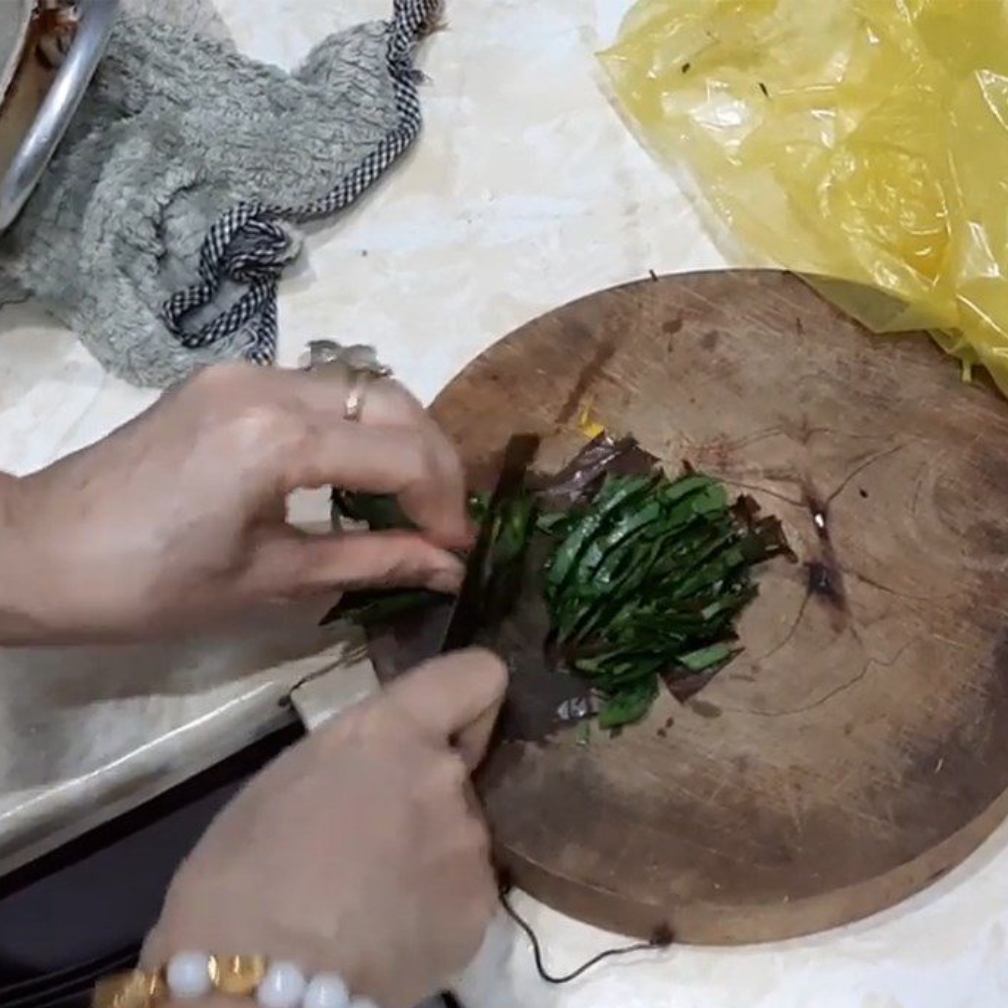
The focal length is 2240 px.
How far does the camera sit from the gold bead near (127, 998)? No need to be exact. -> 576 millimeters
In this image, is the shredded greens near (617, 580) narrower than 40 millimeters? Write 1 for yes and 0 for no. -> 0
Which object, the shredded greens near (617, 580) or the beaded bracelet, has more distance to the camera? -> The shredded greens
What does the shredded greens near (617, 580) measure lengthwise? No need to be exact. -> 134 millimeters
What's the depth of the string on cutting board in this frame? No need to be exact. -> 687 millimeters
